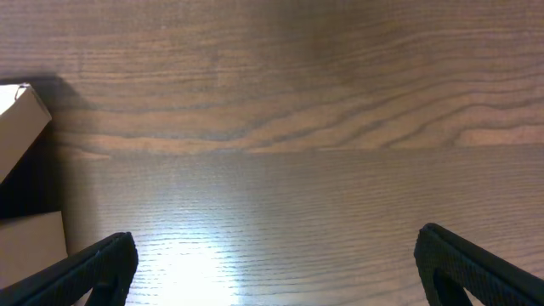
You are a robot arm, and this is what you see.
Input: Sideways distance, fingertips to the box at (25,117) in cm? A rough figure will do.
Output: Left by 23 cm.
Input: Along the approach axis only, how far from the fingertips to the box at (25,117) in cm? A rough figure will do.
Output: Approx. 17 cm.
